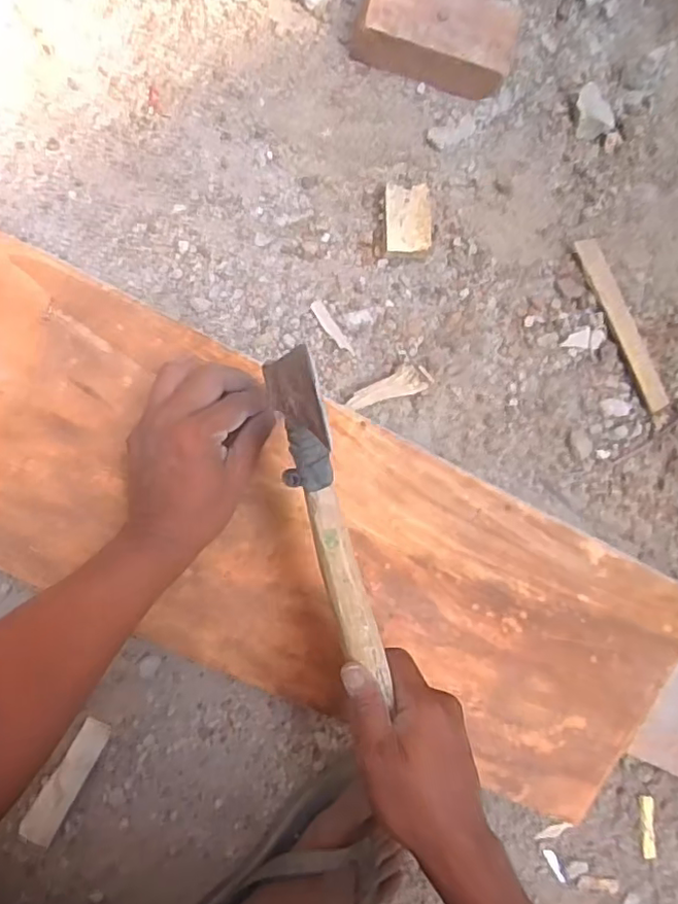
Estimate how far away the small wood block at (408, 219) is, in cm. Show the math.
Opposite edges: (407, 186), (407, 255)
Real size ~ 5.9 cm
Size in pixels = 255 - 186 = 69 px
Focal length ~ 620 px
Depth = focal length * real size / size in pixels = 620 * 5.9 / 69 = 53.0 cm
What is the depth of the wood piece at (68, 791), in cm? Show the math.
Opposite edges: (99, 720), (28, 844)
Real size ~ 11.7 cm
Size in pixels = sqrt((99 - 28)**2 + (844 - 720)**2) = 143 px
Depth = focal length * real size / size in pixels = 620 * 11.7 / 143 = 50.7 cm
